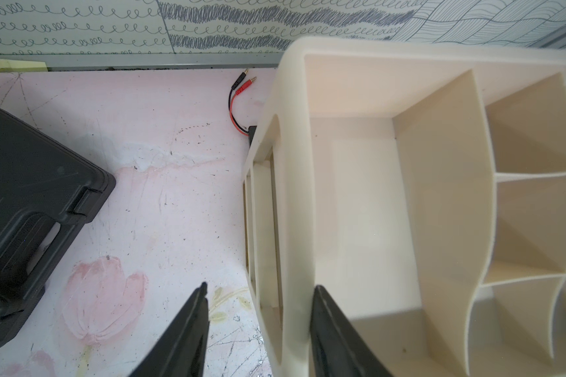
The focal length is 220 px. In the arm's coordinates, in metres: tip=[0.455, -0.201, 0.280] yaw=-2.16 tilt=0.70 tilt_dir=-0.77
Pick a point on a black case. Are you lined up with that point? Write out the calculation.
Black case: at (22, 183)
Where the gripper would land if lowered straight down: (235, 248)
Gap right in the image ≈ -0.256 m
Gap up in the image ≈ 0.079 m
Image right, in the arm's axes = (cos(yaw), sin(yaw)) = (cos(-2.16), sin(-2.16)) = (-0.556, -0.831)
Image up, in the arm's axes = (-sin(yaw), cos(yaw)) = (0.831, -0.556)
Move = gap right × image right + gap up × image up = -0.256 × (-0.556, -0.831) + 0.079 × (0.831, -0.556) = (0.208, 0.169) m
Goal = tip + move = (0.455, -0.201) + (0.208, 0.169) = (0.663, -0.032) m
Distance to move = √(0.208² + 0.169²) = 0.268 m
Lined up (within 0.02 m)? 0.268 ≥ 0.02, so no
